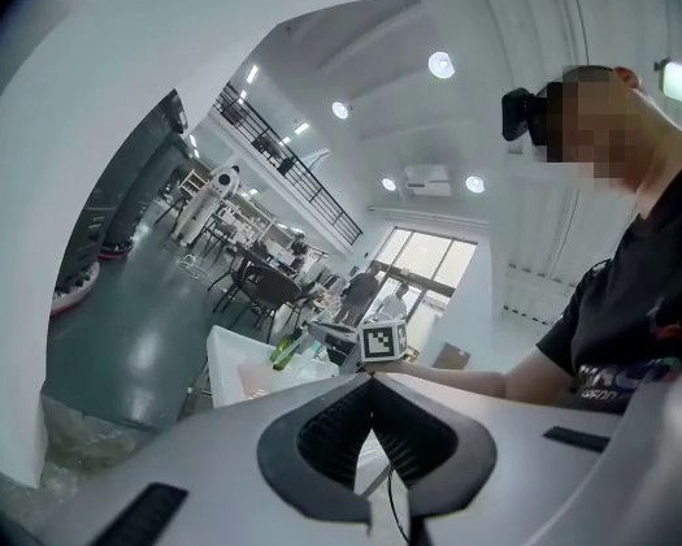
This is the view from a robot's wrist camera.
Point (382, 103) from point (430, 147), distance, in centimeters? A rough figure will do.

Somewhere around 147cm.

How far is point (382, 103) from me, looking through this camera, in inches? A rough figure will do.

137in from the camera.

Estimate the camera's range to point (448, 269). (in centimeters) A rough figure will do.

I'd estimate 477cm.

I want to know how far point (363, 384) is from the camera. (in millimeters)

It's 88mm away.

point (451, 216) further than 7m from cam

No

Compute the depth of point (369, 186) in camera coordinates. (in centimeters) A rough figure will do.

It's about 621cm away.

